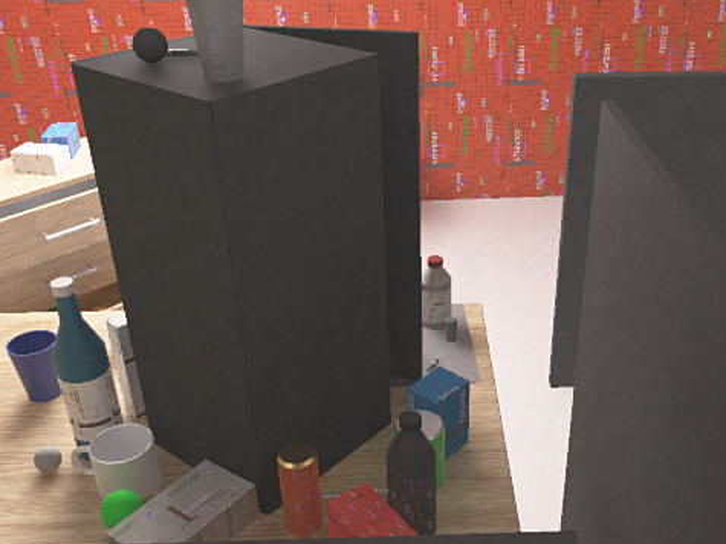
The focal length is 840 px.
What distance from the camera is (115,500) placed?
3.920ft

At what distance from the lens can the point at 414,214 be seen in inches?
53.15

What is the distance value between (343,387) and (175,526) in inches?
12.04

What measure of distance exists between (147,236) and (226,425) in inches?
11.22

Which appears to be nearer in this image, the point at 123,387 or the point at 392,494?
the point at 392,494

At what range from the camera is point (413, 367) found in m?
1.49

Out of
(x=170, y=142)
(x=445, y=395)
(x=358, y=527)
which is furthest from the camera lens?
(x=445, y=395)

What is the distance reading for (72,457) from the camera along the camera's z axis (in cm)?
129.0

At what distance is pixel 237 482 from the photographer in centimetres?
120.6

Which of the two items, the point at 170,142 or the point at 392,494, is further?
the point at 392,494

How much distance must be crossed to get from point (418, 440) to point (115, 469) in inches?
17.89

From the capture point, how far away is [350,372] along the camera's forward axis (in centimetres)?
127.3

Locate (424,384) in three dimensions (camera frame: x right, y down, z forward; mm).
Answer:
(94, 173, 1285)

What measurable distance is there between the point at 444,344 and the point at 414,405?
33.9 cm

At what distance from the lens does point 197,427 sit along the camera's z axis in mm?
1262

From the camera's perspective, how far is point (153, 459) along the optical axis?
4.186ft

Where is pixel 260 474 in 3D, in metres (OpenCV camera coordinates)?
(-0.143, 0.286, 1.192)
